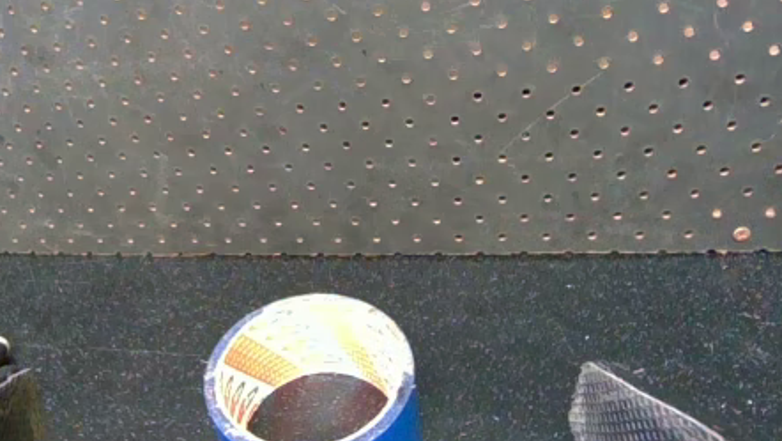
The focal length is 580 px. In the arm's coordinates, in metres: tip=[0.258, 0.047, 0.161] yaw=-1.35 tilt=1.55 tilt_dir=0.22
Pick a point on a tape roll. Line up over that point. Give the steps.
Tape roll: pixel (314, 404)
Where the gripper would land: below the picture
Gap right in the picture ≈ -0.023 m
Gap up in the picture ≈ 0.127 m
Picture right, in the arm's axes = (cos(yaw), sin(yaw)) = (cos(-1.35), sin(-1.35)) = (0.219, -0.976)
Picture up, in the arm's axes = (-sin(yaw), cos(yaw)) = (0.976, 0.219)
Move = gap right × picture right + gap up × picture up = -0.023 × (0.219, -0.976) + 0.127 × (0.976, 0.219) = (0.119, 0.050) m
New position = tip + move = (0.258, 0.047) + (0.119, 0.050) = (0.377, 0.097) m
Length of the move = √(0.119² + 0.050²) = 0.129 m
Lined up before moving (within 0.02 m)? 0.129 ≥ 0.02, so no
